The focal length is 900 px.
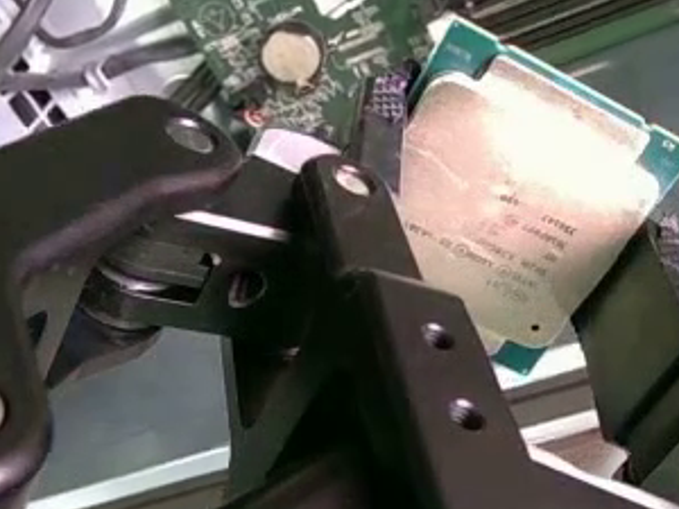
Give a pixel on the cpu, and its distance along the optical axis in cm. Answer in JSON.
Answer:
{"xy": [535, 209], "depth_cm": 14.3}

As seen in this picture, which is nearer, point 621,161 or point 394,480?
point 394,480

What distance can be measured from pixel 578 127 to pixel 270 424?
70mm

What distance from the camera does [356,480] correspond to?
7.7cm

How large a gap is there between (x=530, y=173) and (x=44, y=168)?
77 millimetres

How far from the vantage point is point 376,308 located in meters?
0.088

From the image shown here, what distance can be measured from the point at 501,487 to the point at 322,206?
1.79 inches

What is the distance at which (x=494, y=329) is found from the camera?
0.156 m

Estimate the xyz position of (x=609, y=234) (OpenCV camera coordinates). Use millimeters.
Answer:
(45, -3, 145)

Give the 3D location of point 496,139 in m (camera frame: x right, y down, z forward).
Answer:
(0.025, -0.018, 0.138)

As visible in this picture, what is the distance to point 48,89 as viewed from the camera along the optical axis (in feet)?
1.099

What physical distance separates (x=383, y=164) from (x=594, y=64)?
0.192 meters

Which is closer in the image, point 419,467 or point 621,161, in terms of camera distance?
point 419,467

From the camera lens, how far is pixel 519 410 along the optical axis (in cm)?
19.4

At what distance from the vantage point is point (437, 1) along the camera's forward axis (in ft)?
0.909

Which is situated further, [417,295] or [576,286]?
[576,286]

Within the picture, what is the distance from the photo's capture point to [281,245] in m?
0.109

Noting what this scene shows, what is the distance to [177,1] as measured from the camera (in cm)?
30.7
